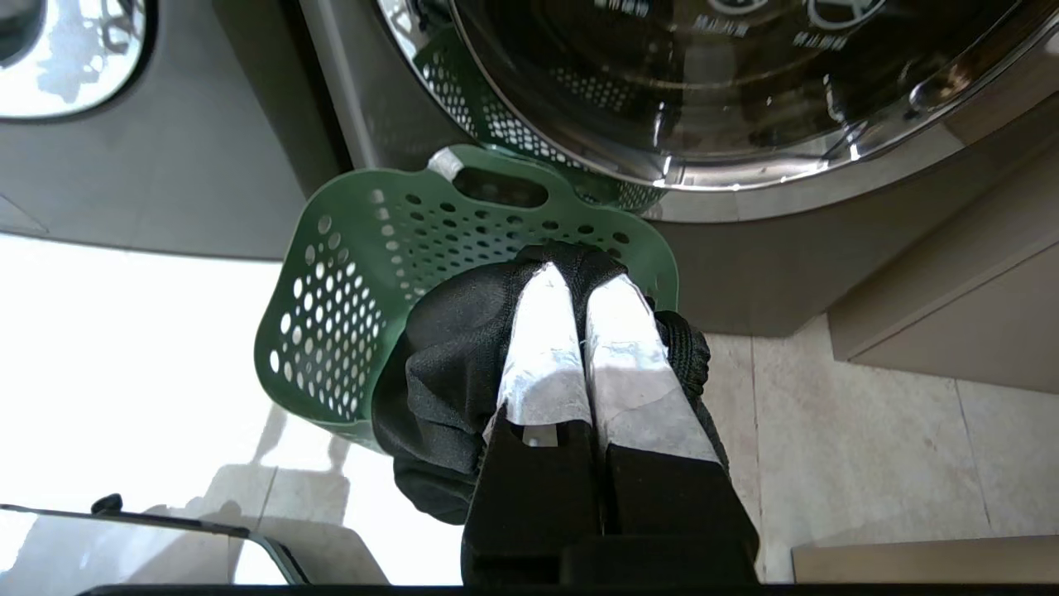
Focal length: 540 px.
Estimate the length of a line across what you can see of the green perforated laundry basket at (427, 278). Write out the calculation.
Actual size ~ 34.6 cm
Opposite edges: (255, 358), (588, 205)
Size in pixels = sqrt((588 - 255)**2 + (358 - 205)**2) = 366 px
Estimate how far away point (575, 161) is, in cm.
50.6
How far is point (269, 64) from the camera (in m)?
0.519
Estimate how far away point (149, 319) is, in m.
0.794
